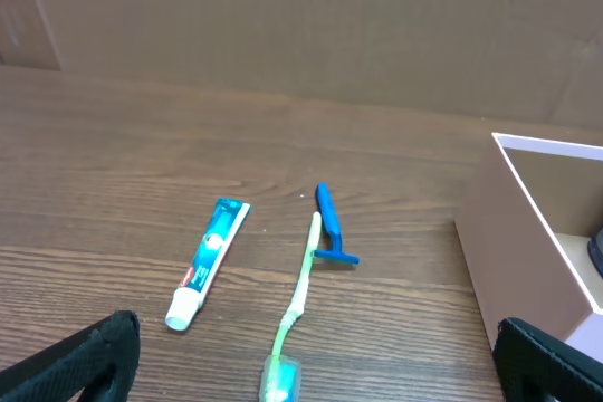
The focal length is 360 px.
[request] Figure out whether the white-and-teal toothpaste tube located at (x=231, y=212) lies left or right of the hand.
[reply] left
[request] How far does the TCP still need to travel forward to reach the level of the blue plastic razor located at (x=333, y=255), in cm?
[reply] 19.1
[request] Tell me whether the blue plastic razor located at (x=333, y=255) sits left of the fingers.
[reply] no
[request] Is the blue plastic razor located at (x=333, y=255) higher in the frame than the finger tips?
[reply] yes
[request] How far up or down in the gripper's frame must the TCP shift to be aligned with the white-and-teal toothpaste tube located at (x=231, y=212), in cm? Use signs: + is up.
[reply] -8.6
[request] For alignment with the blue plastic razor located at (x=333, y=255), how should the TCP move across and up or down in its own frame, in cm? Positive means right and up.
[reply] (1.0, -10.7)
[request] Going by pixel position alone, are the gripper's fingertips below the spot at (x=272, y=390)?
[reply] no
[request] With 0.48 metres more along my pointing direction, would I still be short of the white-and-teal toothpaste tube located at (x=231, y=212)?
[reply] no
